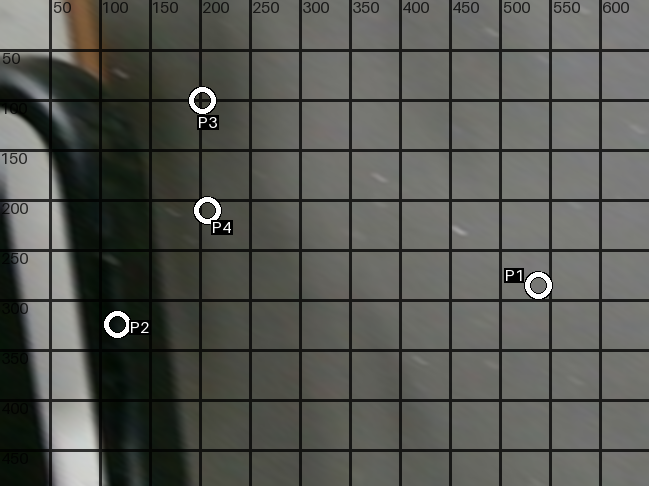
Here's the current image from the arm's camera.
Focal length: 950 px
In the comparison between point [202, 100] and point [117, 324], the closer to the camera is point [117, 324].
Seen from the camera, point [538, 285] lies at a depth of 28.0 cm.
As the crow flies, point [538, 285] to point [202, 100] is 12.0 cm.
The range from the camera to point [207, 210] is 31.3 cm.
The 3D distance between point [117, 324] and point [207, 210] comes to 17.7 cm.
